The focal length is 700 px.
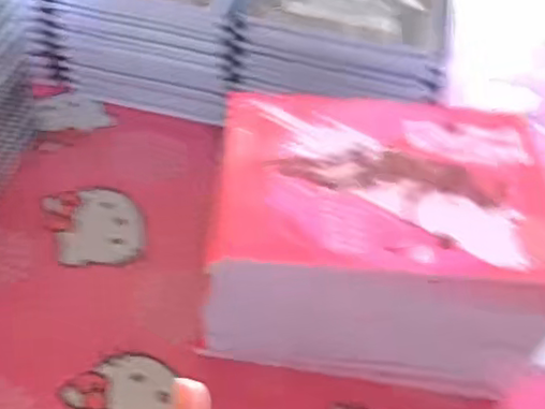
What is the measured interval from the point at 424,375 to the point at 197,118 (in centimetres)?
30.0

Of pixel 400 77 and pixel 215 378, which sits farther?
pixel 400 77

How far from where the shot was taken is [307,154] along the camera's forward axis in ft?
1.470

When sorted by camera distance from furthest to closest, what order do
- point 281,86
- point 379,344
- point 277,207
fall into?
point 281,86, point 379,344, point 277,207

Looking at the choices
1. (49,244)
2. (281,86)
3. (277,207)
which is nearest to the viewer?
(277,207)

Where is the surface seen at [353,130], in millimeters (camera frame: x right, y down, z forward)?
(52, -48, 469)

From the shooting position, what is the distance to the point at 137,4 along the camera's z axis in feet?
1.844

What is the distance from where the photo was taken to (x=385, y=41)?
1.821ft

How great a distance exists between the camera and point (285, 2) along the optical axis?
0.566 m

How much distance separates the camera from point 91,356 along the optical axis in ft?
1.485

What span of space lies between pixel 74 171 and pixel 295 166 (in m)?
0.219

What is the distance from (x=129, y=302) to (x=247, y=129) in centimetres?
14.7

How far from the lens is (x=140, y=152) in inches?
23.06

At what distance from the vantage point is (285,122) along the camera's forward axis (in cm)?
46.7

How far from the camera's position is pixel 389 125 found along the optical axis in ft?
1.577

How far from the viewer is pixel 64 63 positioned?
2.026 ft

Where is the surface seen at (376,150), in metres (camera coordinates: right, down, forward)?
(0.065, -0.034, 0.461)

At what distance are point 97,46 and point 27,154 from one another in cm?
11.3

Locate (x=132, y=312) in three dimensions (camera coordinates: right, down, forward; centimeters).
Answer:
(-9.7, 7.5, 48.2)

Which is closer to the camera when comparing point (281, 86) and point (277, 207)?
point (277, 207)

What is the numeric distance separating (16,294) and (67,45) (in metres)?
0.243

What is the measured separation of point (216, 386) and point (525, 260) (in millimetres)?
200

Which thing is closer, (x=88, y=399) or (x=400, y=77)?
(x=88, y=399)
